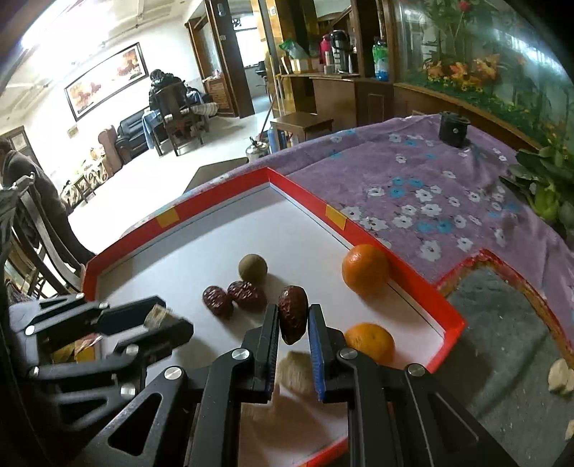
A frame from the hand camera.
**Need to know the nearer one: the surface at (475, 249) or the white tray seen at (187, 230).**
surface at (475, 249)

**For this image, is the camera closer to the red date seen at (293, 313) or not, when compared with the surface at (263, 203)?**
yes

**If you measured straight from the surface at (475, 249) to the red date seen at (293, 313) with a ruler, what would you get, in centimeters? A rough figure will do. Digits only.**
20

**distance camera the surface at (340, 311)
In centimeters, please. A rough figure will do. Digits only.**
15

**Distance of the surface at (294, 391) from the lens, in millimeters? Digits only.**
105

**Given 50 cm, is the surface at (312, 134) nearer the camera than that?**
no

